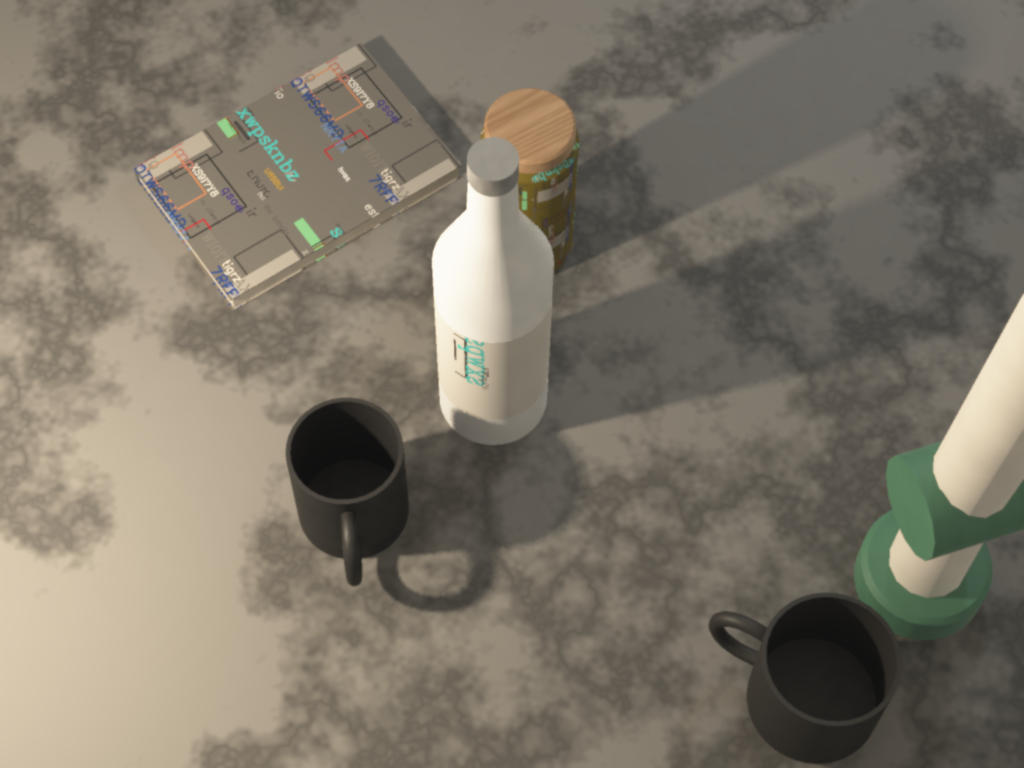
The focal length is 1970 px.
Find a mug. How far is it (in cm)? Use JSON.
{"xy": [816, 674], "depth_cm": 130.1}
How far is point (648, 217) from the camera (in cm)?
146.7
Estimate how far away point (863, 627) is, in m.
1.264
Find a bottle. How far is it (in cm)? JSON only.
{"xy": [493, 305], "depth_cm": 121.1}
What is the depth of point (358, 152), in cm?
147.2
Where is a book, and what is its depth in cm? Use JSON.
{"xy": [297, 175], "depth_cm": 146.3}
